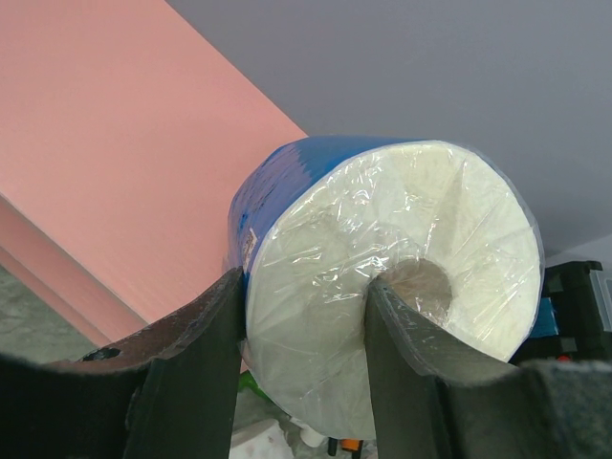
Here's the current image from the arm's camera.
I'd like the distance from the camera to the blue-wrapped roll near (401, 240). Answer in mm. Roughly 134 mm.
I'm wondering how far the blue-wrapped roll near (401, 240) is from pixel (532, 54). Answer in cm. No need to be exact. ~44 cm
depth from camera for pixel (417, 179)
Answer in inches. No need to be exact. 5 in.
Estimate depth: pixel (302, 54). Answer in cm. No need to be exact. Depth: 48 cm.
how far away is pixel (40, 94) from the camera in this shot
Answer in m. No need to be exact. Looks like 0.25 m.
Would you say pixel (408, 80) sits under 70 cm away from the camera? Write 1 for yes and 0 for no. 1
